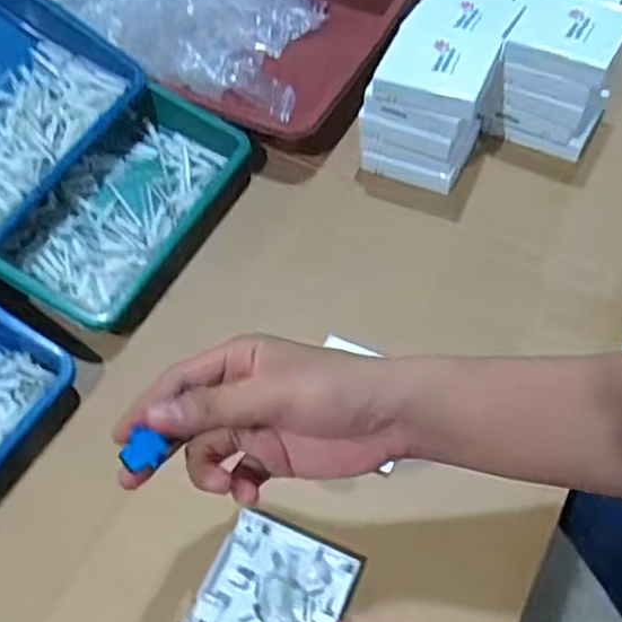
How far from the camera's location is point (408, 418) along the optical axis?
373 millimetres

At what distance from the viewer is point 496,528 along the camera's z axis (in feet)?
1.58

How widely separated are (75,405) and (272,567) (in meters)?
0.20

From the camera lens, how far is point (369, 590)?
1.513ft

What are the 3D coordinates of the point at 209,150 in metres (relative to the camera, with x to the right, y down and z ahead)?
(-0.095, -0.149, 0.659)

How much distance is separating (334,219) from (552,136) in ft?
0.69

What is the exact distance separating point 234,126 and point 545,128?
11.04 inches

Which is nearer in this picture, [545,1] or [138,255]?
[138,255]

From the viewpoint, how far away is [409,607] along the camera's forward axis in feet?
1.50

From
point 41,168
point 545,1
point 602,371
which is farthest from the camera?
point 545,1

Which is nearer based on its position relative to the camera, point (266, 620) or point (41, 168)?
point (266, 620)

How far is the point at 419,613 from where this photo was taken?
0.46 meters

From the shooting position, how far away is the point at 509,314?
622mm

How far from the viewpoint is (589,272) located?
2.022 feet

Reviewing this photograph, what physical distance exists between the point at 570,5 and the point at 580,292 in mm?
254

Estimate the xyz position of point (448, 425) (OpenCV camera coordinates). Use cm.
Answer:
(7.2, 6.0, 37.6)

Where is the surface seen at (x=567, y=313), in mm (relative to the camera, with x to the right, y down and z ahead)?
(214, 2, 607)

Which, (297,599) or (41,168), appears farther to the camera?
(41,168)

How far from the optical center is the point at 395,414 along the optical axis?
37.1 centimetres

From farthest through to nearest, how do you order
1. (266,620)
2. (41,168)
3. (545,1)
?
(545,1) > (41,168) > (266,620)

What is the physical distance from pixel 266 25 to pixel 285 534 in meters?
0.52

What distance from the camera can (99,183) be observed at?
2.049 ft

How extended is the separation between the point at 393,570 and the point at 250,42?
540 mm
